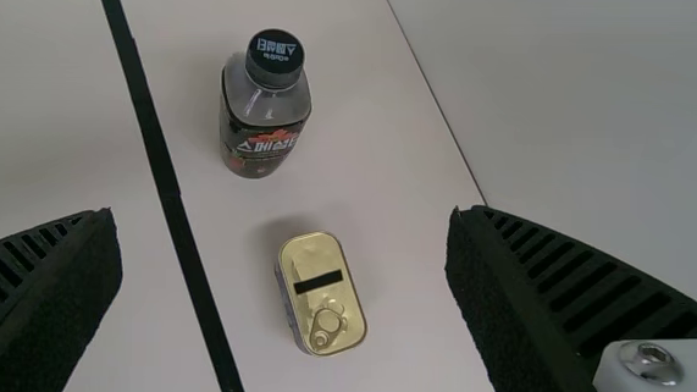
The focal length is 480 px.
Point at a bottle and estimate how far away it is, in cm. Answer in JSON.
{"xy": [266, 101], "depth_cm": 35.0}
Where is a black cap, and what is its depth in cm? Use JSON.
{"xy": [275, 50], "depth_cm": 33.0}
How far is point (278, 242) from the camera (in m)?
0.454
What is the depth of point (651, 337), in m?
0.069
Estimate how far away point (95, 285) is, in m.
0.103
